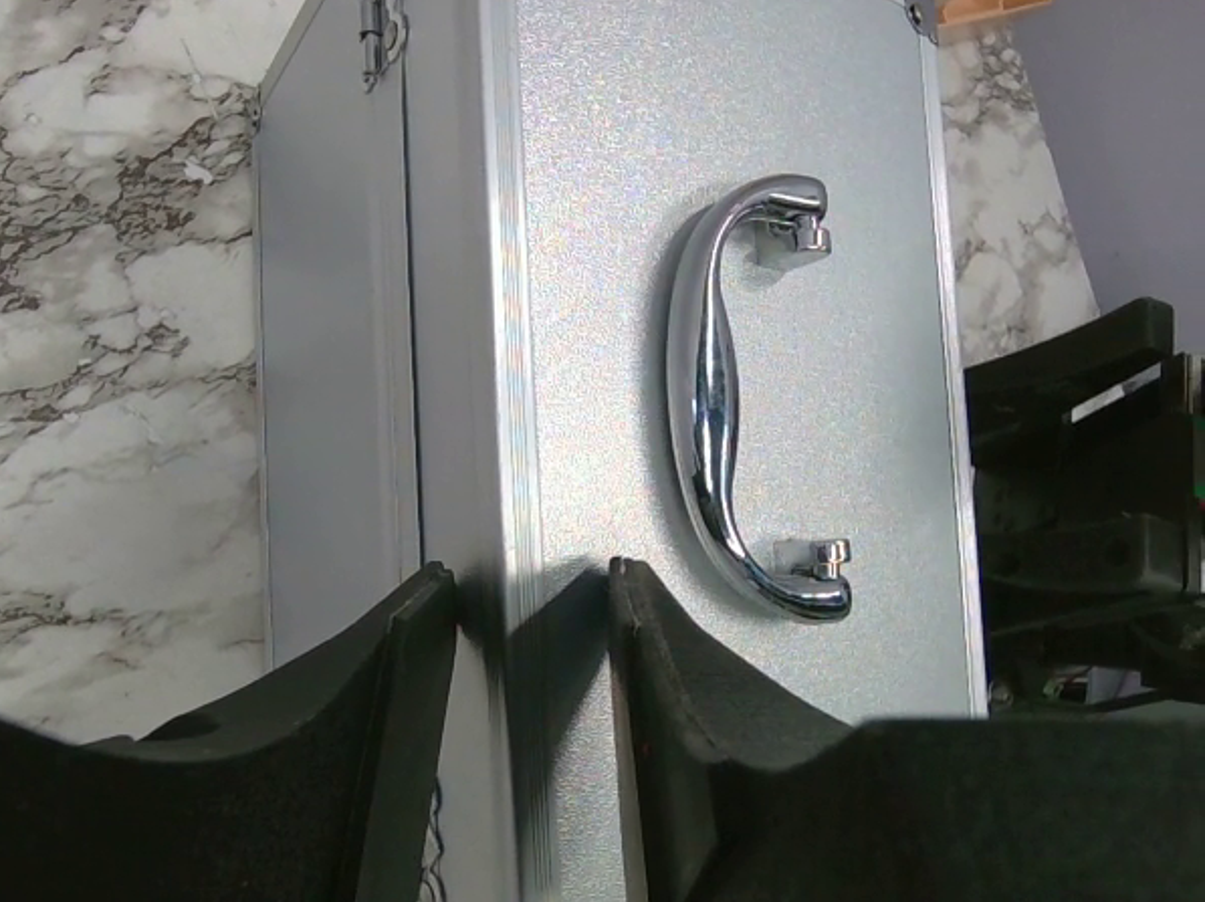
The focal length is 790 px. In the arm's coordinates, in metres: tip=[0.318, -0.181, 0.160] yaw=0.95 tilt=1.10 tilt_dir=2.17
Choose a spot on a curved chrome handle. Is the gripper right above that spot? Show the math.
Curved chrome handle: at (808, 586)
Where the gripper would land: (528, 579)
Gap right in the picture ≈ 0.059 m
Gap up in the picture ≈ -0.001 m
Picture right, in the arm's axes = (cos(yaw), sin(yaw)) = (cos(0.95), sin(0.95)) = (0.582, 0.813)
Picture up, in the arm's axes = (-sin(yaw), cos(yaw)) = (-0.813, 0.582)
Move = gap right × picture right + gap up × picture up = 0.059 × (0.582, 0.813) + (-0.001) × (-0.813, 0.582) = (0.035, 0.047) m
Goal = tip + move = (0.318, -0.181) + (0.035, 0.047) = (0.353, -0.134) m
Length of the move = √(0.035² + 0.047²) = 0.059 m
Lined up (within 0.02 m)? 0.059 ≥ 0.02, so no
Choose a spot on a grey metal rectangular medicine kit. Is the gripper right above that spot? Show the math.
Grey metal rectangular medicine kit: at (562, 208)
Where the gripper would land: (528, 579)
Gap right in the picture ≈ 0.001 m
Gap up in the picture ≈ 0.069 m
Picture right, in the arm's axes = (cos(yaw), sin(yaw)) = (cos(0.95), sin(0.95)) = (0.582, 0.813)
Picture up, in the arm's axes = (-sin(yaw), cos(yaw)) = (-0.813, 0.582)
Move = gap right × picture right + gap up × picture up = 0.001 × (0.582, 0.813) + 0.069 × (-0.813, 0.582) = (-0.056, 0.041) m
Goal = tip + move = (0.318, -0.181) + (-0.056, 0.041) = (0.262, -0.140) m
Length of the move = √((-0.056)² + 0.041²) = 0.069 m
Lined up (within 0.02 m)? 0.069 ≥ 0.02, so no
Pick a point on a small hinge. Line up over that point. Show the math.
Small hinge: at (382, 35)
Where the gripper would land: (528, 579)
Gap right in the picture ≈ -0.023 m
Gap up in the picture ≈ 0.115 m
Picture right, in the arm's axes = (cos(yaw), sin(yaw)) = (cos(0.95), sin(0.95)) = (0.582, 0.813)
Picture up, in the arm's axes = (-sin(yaw), cos(yaw)) = (-0.813, 0.582)
Move = gap right × picture right + gap up × picture up = -0.023 × (0.582, 0.813) + 0.115 × (-0.813, 0.582) = (-0.107, 0.048) m
Goal = tip + move = (0.318, -0.181) + (-0.107, 0.048) = (0.211, -0.133) m
Length of the move = √((-0.107)² + 0.048²) = 0.117 m
Lined up before the move (within 0.02 m)? 0.117 ≥ 0.02, so no
